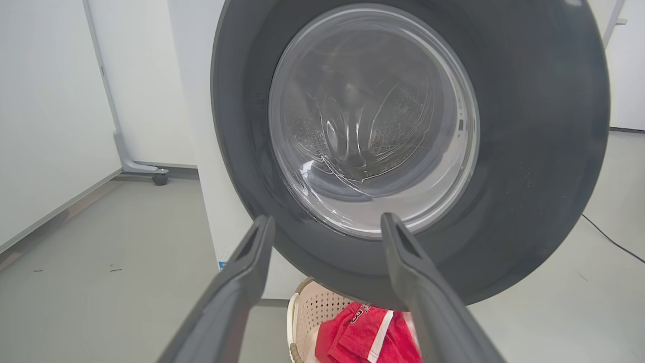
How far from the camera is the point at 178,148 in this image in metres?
1.03

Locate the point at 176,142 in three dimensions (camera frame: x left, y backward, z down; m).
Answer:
(0.556, -1.026, -0.147)

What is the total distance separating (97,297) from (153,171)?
0.57 metres

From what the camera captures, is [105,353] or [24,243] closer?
[105,353]

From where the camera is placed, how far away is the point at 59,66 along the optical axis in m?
0.74

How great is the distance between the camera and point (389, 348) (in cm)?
44.3

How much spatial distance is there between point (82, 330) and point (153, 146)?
697 millimetres

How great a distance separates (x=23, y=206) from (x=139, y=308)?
0.50 m

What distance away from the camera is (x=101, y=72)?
89.4cm

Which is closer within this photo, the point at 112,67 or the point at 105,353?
the point at 105,353

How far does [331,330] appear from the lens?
47.4cm

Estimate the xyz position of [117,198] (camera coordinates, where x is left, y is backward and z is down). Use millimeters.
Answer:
(663, -868, 56)

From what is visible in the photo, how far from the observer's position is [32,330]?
1.610 ft

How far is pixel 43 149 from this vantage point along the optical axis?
73.1 cm

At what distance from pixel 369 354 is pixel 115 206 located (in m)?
0.84

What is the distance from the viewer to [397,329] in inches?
18.17

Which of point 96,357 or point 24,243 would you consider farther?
point 24,243
